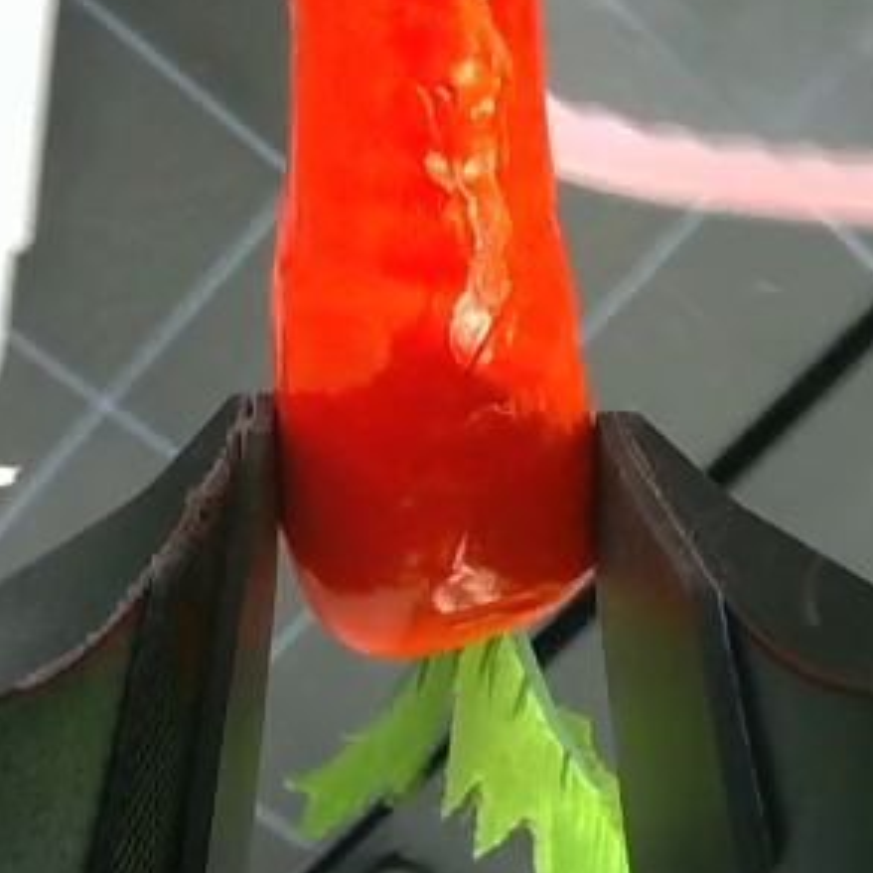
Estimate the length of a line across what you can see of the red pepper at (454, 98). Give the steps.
Actual size ≈ 2.9 cm
Opposite edges: (293, 110), (543, 92)
Size in the image = √((543 - 293)² + (110 - 92)²) = 251 px
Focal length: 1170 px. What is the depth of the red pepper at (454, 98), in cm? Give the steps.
Distance = focal length × actual size / size in the image = 1170 × 2.9 / 251 = 13.5 cm
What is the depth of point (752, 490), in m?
0.431
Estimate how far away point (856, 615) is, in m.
0.077
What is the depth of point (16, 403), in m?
0.396
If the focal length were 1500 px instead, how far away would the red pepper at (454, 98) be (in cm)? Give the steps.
Distance = focal length × actual size / size in the image = 1500 × 2.9 / 251 = 17.3 cm
